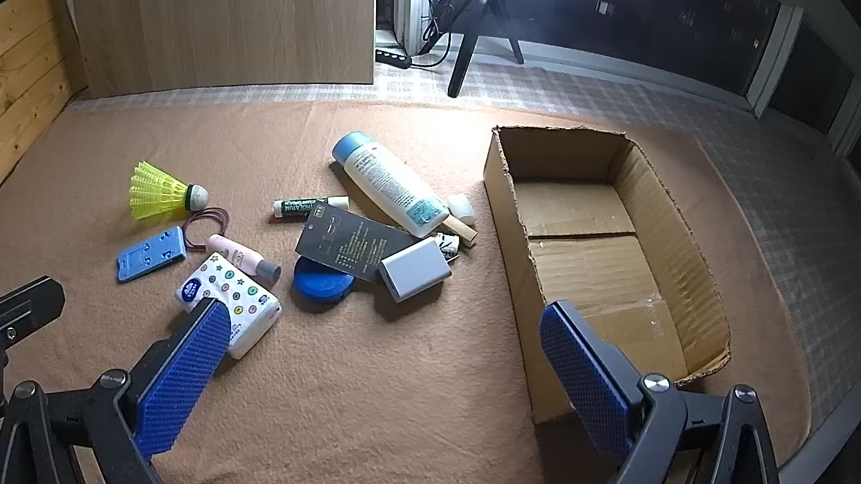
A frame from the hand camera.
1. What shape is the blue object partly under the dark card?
It is round, like a flat disc.
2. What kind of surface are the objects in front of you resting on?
A brown cloth or blanket
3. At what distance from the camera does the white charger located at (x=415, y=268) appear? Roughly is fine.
Close to 27 centimeters.
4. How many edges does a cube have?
A cube has twelve edges.
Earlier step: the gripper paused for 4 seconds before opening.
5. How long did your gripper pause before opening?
4 seconds
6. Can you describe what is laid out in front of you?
A cluster of small items, including a yellow shuttlecock, a white bottle with a blue cap, a dark card and a patterned white packet, lies to the left and centre. An empty open cardboard box sits to the right. Two gripper fingers with blue pads reach in from the bottom.
